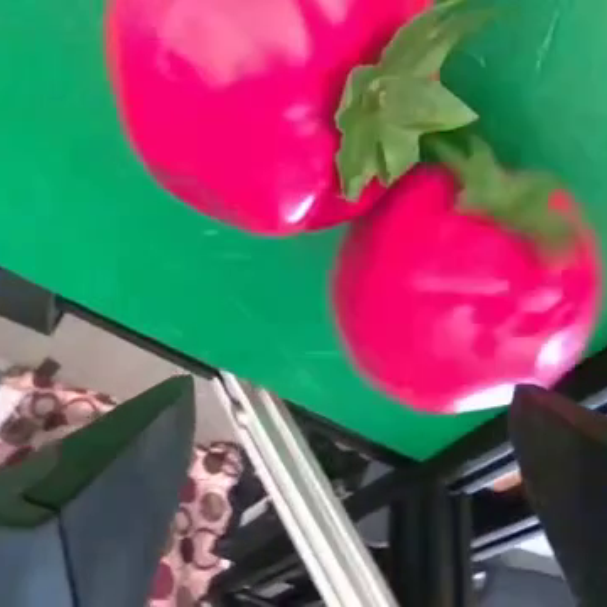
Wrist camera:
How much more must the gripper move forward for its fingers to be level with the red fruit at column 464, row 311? ~1.3 cm
